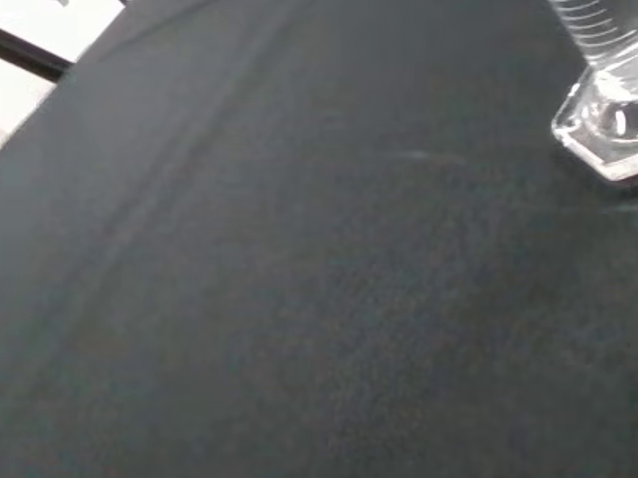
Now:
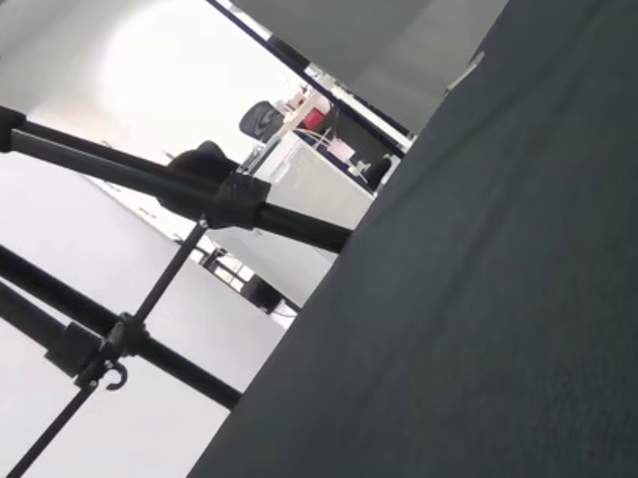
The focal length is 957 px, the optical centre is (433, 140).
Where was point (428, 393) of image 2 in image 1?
[177, 234]
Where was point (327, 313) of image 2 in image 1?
[44, 145]
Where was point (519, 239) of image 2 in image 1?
[266, 118]
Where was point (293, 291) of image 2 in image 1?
out of view
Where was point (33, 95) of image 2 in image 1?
out of view
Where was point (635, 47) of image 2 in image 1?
out of view
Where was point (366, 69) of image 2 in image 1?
out of view
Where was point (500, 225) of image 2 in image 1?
[247, 101]
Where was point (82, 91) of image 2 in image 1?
out of view
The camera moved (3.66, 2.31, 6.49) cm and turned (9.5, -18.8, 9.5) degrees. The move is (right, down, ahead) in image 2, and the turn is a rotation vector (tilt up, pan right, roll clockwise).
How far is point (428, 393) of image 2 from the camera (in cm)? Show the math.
Same point in image 1: (177, 234)
Lens distortion: small
With the camera's turn undone = (177, 234) rotated by (-9.5, 18.8, -9.5) degrees = (526, 409)
Disparity in x = 526 − 428 = 98 px
Pixels from centre = 526 − 433 = 93 px
Depth = (focal length × move right − pixels from centre × move ahead) / disparity = (957 × 3.66 − 93 × 6.49) / 98 = (3502.62 − 603.57) / 98 = 2899.05 / 98 = 29.6 cm
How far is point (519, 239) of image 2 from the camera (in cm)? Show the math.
Same point in image 1: (266, 118)
Lens distortion: small
With the camera's turn undone = (266, 118) rotated by (-9.5, 18.8, -9.5) degrees = (594, 280)
Disparity in x = 594 − 519 = 75 px
Pixels from centre = 594 − 433 = 161 px
Depth = (focal length × move right − pixels from centre × move ahead) / disparity = (957 × 3.66 − 161 × 6.49) / 75 = (3502.62 − 1044.89) / 75 = 2457.73 / 75 = 32.8 cm
